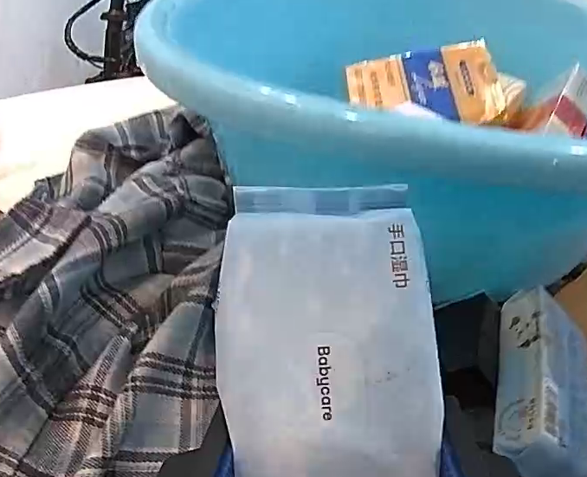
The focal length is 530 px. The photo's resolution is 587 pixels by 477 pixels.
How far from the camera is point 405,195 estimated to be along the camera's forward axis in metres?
0.117

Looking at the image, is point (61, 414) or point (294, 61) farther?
point (294, 61)

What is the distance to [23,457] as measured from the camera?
0.186 m

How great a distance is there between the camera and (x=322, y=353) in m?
0.103

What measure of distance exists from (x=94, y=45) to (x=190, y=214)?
5.746 feet

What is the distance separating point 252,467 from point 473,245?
0.422 feet

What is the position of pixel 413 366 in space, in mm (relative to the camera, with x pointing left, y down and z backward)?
(-24, 25, -101)

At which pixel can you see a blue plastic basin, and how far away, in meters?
(506, 204), 0.169 meters

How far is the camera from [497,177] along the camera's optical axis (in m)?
0.138

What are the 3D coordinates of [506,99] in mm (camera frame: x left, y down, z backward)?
(-128, -86, -298)

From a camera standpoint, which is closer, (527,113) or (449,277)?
(449,277)

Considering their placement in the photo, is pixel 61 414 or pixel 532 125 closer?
pixel 61 414

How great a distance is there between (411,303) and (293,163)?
10.2 centimetres

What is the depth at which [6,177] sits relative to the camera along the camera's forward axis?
1.208ft

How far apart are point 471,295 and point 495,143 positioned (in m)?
0.101

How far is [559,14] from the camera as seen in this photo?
0.316 m

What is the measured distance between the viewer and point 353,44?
0.370 m

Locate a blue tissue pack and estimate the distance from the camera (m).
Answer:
(541, 385), 0.172 m

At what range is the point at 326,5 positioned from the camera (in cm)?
35.4
